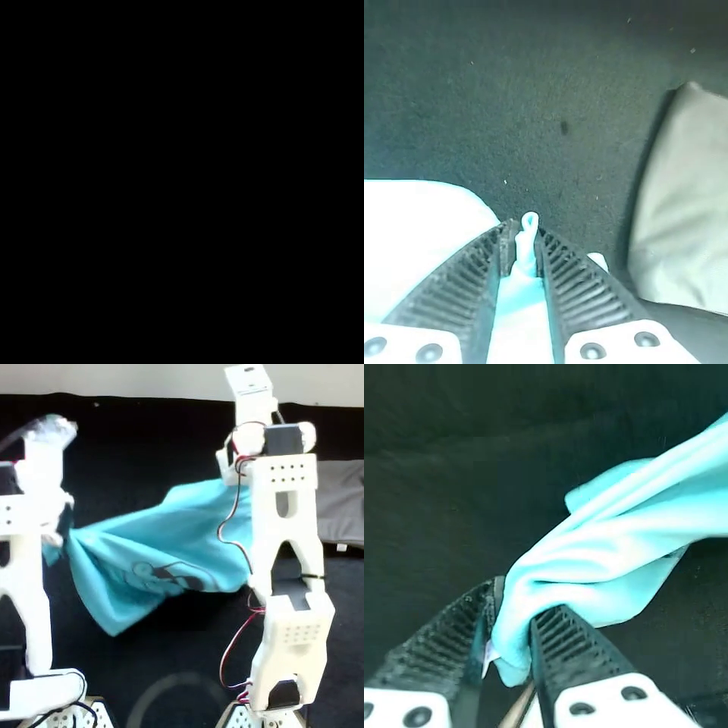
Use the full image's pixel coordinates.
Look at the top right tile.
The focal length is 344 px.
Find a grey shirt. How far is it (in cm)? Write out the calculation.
Location: (711, 228)
Edges: (703, 90), (703, 309)
Apparent size = 309 - 90 = 219 px
Real size ≈ 16.0 cm
Depth = focal length * real size / apparent size = 344 * 16.0 / 219 = 25.1 cm
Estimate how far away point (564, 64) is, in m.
0.265
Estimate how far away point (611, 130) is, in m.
0.265
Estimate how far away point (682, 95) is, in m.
0.264
